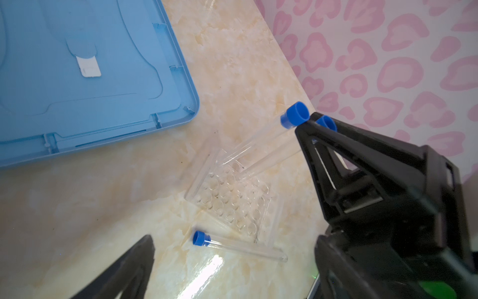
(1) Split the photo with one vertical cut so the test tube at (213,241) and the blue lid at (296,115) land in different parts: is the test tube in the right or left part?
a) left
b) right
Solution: a) left
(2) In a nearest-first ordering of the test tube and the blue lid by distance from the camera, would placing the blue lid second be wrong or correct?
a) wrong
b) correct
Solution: a) wrong
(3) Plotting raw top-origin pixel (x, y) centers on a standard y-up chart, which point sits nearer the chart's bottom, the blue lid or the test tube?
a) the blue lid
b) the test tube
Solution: a) the blue lid
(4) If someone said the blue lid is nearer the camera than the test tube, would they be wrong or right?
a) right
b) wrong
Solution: a) right
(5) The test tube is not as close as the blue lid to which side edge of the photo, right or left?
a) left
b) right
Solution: b) right
